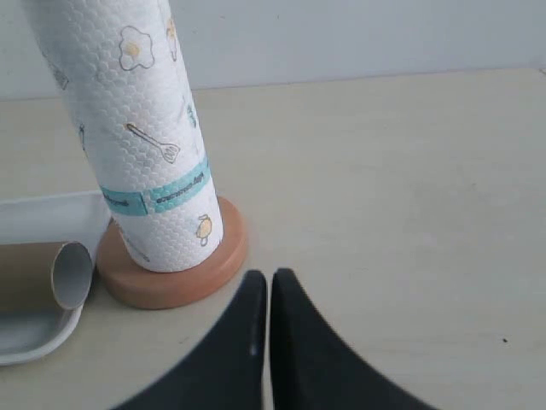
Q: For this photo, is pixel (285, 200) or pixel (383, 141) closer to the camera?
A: Pixel (285, 200), it seems.
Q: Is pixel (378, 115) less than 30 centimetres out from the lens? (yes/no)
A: no
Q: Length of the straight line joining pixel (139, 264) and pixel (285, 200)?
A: It's about 15.8 centimetres.
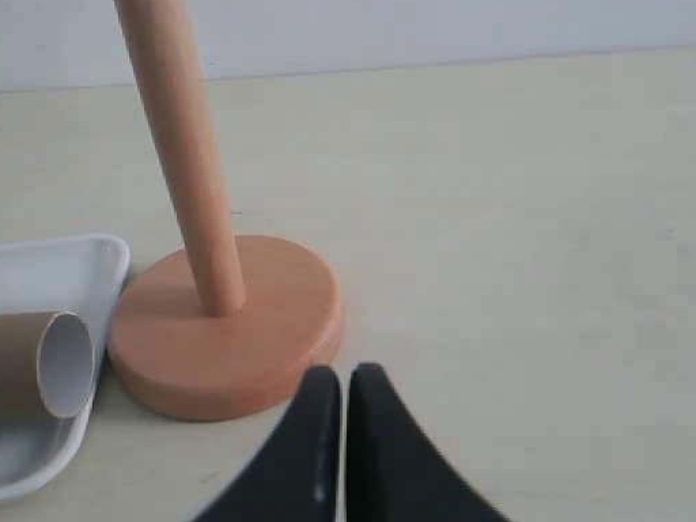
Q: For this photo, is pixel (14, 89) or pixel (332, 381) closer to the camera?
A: Pixel (332, 381), it seems.
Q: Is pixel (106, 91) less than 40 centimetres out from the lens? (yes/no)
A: no
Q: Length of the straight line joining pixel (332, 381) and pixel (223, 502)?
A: It's about 3.8 centimetres.
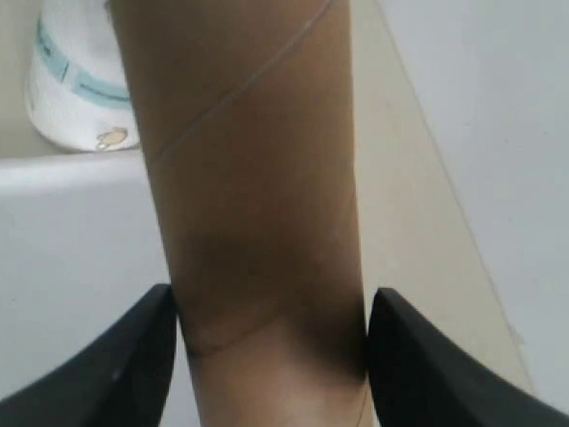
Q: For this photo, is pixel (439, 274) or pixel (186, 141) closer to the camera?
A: Pixel (186, 141), it seems.
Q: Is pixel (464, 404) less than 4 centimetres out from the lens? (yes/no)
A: no
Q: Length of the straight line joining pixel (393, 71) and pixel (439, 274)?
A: It's about 25.1 centimetres.
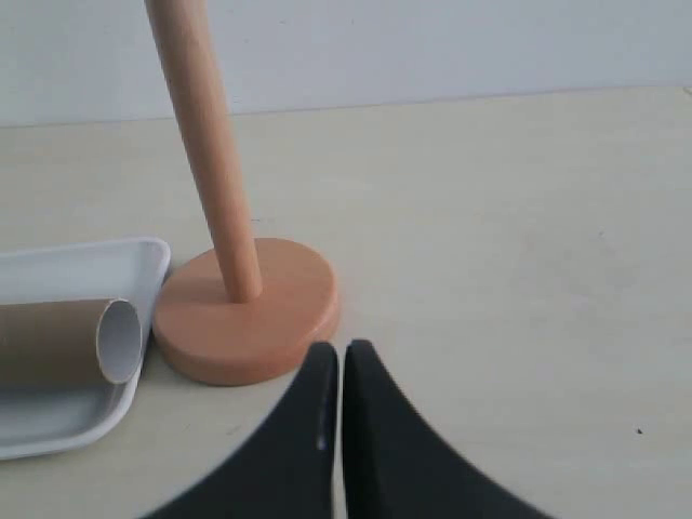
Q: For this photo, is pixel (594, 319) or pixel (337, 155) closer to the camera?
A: Pixel (594, 319), it seems.
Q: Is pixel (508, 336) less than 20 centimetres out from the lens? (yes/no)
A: no
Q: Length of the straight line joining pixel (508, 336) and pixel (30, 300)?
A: It's about 35.1 centimetres.
